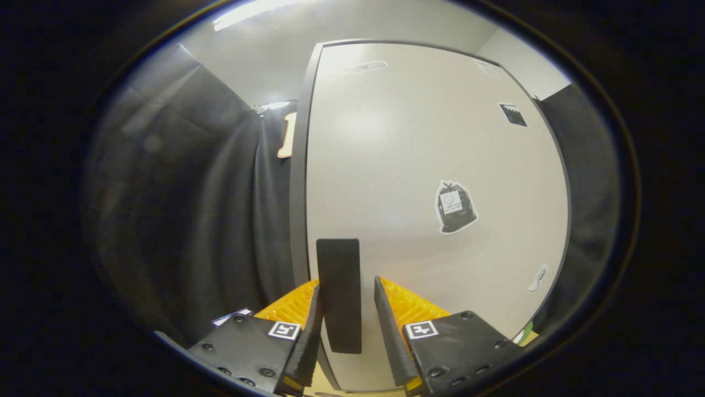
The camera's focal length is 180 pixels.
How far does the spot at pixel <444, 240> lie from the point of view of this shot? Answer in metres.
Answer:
about 0.149 m
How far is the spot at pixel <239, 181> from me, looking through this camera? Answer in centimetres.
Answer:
about 69.1 cm
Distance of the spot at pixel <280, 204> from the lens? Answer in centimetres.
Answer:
about 71.5 cm
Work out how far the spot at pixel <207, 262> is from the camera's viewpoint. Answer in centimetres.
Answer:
about 48.0 cm
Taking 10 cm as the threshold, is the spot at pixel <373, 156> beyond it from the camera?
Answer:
yes
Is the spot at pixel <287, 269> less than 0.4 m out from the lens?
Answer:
no
